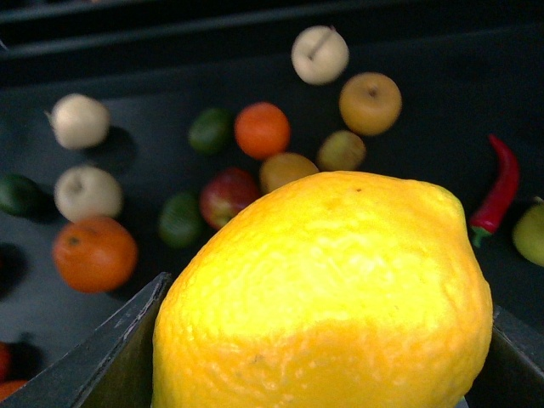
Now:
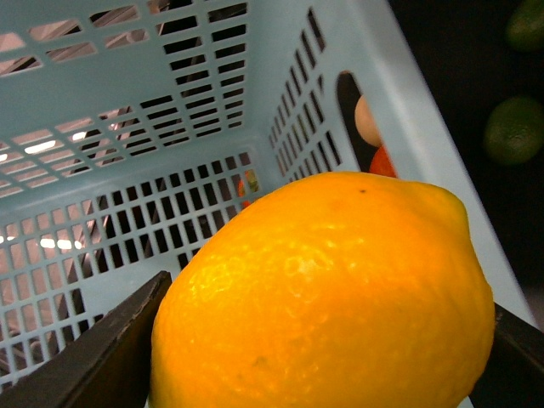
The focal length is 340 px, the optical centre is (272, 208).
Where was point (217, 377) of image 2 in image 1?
moved
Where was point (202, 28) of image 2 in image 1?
out of view
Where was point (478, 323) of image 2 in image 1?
on the gripper
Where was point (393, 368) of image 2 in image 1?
moved
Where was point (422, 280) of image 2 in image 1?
moved
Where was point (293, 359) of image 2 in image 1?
moved
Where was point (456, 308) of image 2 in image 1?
on the gripper
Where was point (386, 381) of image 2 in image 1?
moved
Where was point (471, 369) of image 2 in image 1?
on the gripper
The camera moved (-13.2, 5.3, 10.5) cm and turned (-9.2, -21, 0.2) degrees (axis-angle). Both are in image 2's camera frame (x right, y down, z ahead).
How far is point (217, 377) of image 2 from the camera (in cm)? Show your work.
Same point in image 1: it moved, so can't triangulate
Depth ≈ 6.0 cm
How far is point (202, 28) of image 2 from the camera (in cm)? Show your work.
Same point in image 1: out of view, so can't triangulate
Depth ≈ 19.1 cm
